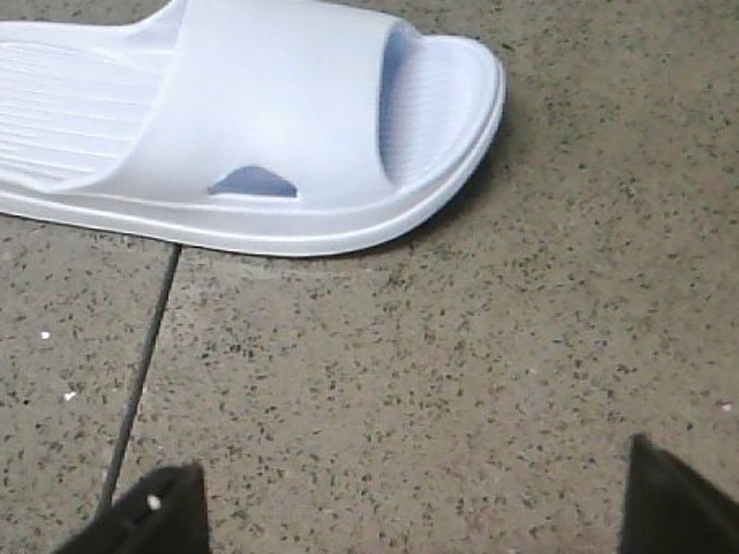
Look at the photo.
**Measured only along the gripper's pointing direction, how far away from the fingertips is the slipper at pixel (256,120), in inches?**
Roughly 7.2 in

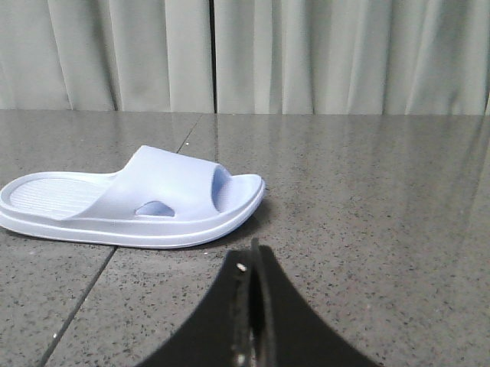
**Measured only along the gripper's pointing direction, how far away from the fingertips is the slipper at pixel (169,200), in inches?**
Roughly 7.0 in

